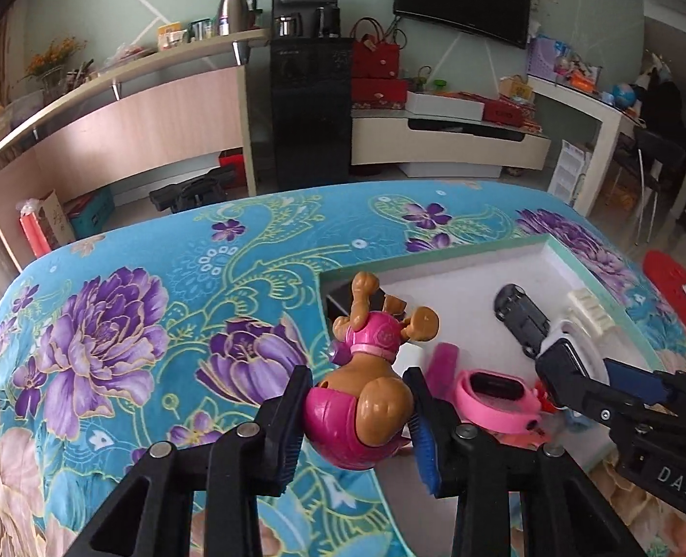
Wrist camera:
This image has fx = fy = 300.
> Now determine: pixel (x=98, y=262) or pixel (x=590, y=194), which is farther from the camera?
pixel (x=590, y=194)
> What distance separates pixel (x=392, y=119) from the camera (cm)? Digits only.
119.1
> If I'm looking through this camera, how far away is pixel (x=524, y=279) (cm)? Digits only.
28.5
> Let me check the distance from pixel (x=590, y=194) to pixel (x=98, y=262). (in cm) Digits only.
209.4
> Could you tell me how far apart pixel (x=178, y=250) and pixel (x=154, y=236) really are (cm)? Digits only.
6.7
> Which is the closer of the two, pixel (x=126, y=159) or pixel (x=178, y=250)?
pixel (x=178, y=250)
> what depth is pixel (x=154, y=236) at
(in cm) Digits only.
34.2
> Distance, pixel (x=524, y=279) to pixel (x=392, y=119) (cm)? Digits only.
115.3
